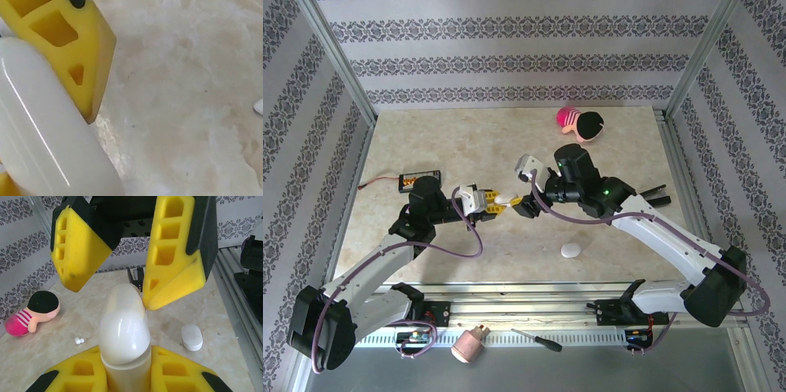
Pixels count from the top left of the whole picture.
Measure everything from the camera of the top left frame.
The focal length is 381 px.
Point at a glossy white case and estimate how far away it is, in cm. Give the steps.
Pixel: (49, 153)
Opposite edges: (4, 167), (85, 120)
Size in the image = sqrt((85 - 4)^2 + (167 - 120)^2) = 94 px
Physical size ≈ 2.1 cm
Depth = focal length * physical size / size in the image = 381 * 2.1 / 94 = 8.5 cm
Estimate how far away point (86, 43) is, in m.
0.113
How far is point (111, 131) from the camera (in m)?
0.370
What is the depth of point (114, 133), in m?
0.369
